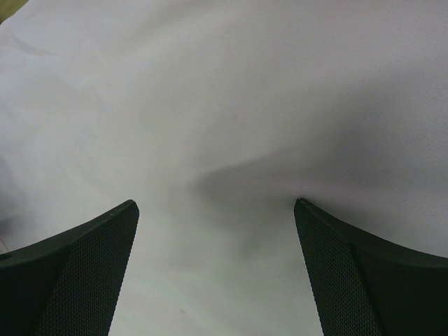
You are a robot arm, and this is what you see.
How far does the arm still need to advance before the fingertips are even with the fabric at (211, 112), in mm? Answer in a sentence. Looking down the gripper's axis, the fingertips are behind the fabric at (211, 112) by 49 millimetres.
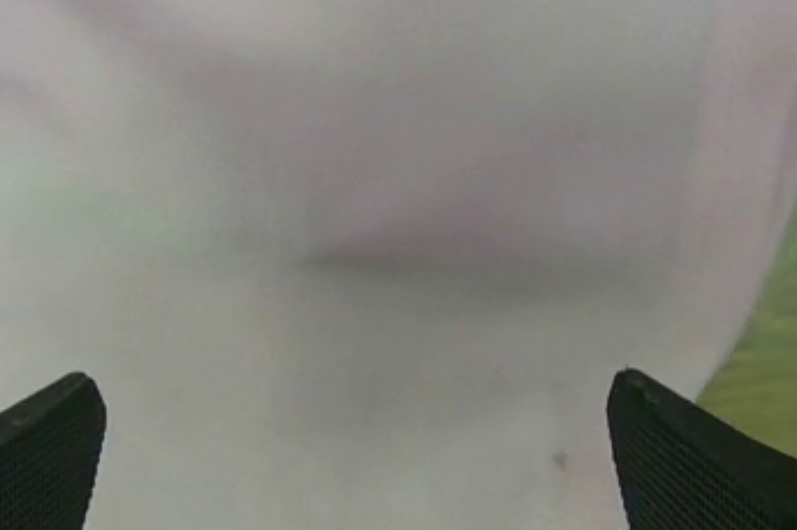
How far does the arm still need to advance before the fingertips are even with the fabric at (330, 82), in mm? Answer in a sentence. Looking down the gripper's axis, the fingertips are behind the fabric at (330, 82) by 65 millimetres.
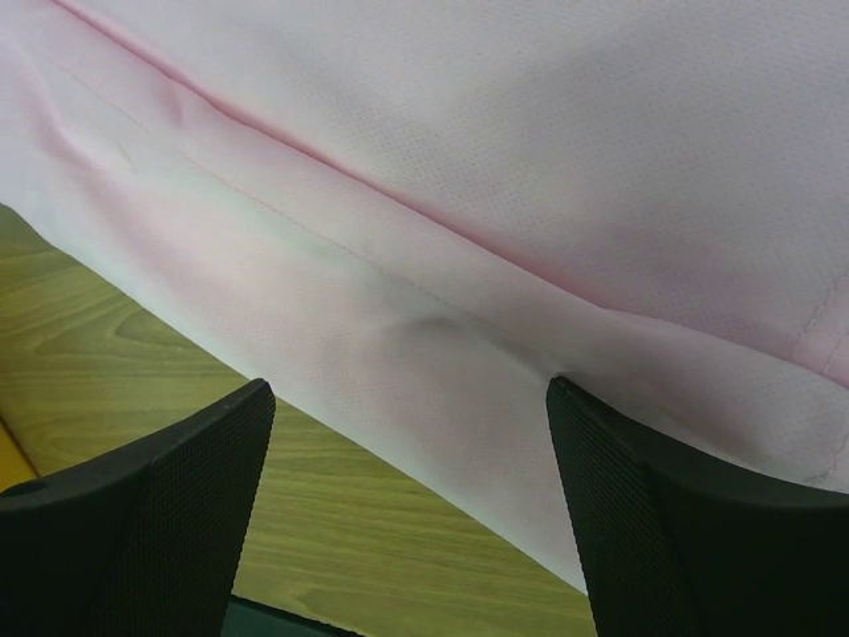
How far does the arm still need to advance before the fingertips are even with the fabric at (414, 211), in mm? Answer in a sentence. Looking down the gripper's axis, the fingertips are behind the fabric at (414, 211) by 38 millimetres.
